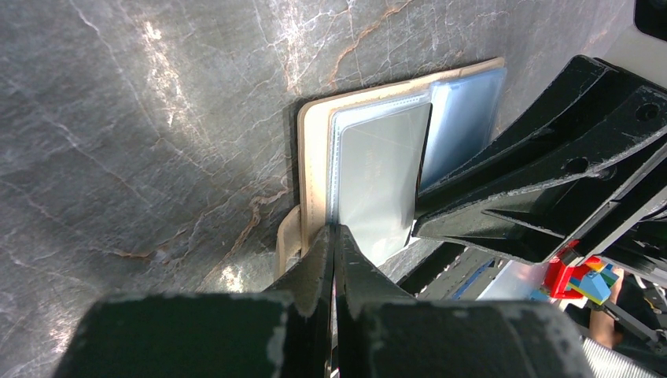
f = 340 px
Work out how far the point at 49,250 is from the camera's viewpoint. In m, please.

Approximately 0.082 m.

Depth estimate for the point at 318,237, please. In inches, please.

Approximately 5.1 in.

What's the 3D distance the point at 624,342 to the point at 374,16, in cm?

Approximately 171.5 cm.

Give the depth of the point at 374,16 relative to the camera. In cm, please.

Approximately 12.5 cm.

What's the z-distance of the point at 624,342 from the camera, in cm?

Approximately 129.4 cm.

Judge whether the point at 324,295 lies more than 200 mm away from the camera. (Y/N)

N.

